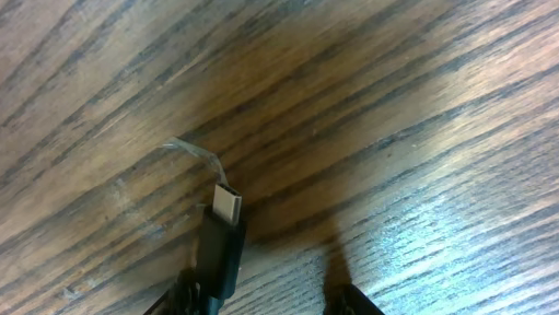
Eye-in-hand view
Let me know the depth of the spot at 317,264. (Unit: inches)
3.7 in.
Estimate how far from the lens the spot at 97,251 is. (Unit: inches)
3.7 in.
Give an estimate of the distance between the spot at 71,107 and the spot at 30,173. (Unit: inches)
0.8 in.
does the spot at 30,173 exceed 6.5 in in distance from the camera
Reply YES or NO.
NO.
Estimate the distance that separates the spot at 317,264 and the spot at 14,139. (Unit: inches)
3.2 in.
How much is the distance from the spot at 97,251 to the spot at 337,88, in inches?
3.0 in.
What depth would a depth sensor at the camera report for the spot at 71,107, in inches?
3.2 in.
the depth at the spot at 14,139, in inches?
3.3 in.
